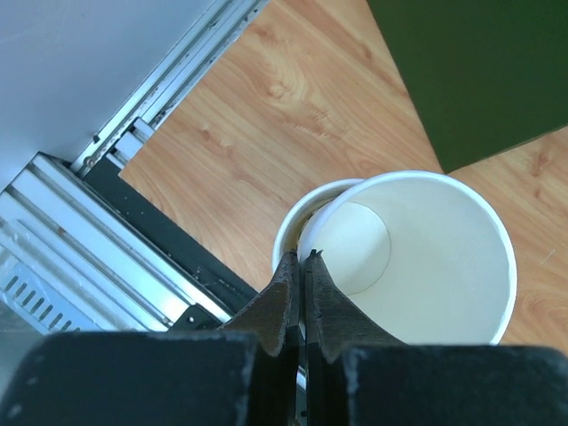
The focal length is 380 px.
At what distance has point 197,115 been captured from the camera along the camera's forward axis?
1.288ft

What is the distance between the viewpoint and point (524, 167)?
1.241ft

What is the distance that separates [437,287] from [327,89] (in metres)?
0.27

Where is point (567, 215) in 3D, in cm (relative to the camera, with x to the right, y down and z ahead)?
(29.1, 0.2, 37.4)

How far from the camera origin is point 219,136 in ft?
1.28

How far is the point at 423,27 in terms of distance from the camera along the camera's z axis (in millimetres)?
306

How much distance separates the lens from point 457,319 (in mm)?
162

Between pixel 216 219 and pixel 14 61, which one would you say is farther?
pixel 216 219

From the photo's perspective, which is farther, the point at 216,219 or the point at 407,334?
the point at 216,219

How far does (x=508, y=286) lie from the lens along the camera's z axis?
144mm

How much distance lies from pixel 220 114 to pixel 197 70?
65mm

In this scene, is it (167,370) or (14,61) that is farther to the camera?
(14,61)

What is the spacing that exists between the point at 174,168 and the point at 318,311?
1.079 ft

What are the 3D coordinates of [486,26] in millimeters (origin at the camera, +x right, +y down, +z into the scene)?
(128, -119, 235)

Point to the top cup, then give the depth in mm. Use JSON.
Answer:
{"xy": [447, 266], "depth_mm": 172}

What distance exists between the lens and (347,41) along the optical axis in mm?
392

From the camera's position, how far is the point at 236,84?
0.39 metres

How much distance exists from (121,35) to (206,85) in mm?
86
